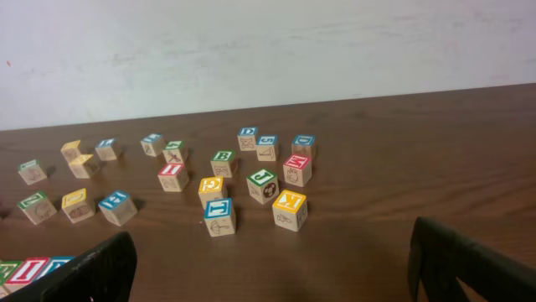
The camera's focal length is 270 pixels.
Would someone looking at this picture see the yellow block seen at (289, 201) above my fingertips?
yes
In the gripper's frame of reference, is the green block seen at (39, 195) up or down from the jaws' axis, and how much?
down by 149 mm
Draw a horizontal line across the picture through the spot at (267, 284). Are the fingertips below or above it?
above
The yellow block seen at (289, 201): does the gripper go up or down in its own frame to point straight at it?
down
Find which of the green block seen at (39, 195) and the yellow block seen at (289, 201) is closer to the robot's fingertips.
the yellow block
